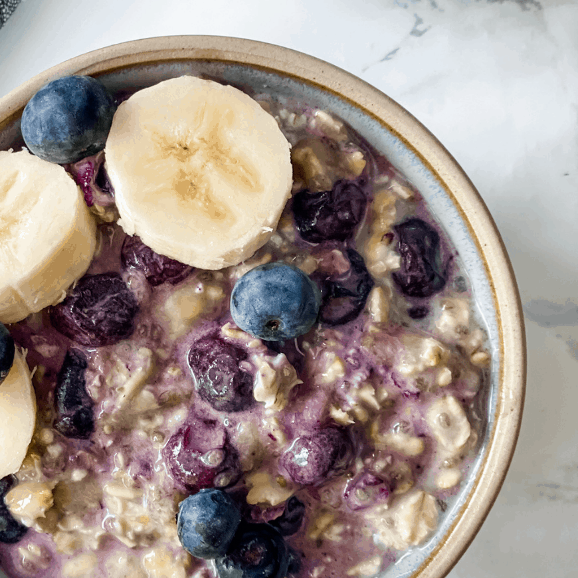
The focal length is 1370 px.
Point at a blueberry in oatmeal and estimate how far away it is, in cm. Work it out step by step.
Position in the image: (68, 119)
Edges: (27, 147), (107, 94)
Span in the image = √((107 - 27)² + (147 - 94)²) = 96 px
True span ≈ 1.7 cm
Depth = focal length × true span / span in the image = 1370 × 1.7 / 96 = 24.3 cm
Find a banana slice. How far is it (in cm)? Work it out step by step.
Position in the image: (198, 170)
Edges: (137, 92), (258, 248)
Span in the image = √((258 - 137)² + (248 - 92)²) = 197 px
True span ≈ 3.6 cm
Depth = focal length × true span / span in the image = 1370 × 3.6 / 197 = 25.0 cm
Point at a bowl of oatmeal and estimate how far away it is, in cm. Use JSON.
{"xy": [212, 390], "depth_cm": 25.0}
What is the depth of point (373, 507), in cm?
25.4
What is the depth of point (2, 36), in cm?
29.4
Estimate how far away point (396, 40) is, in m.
0.292
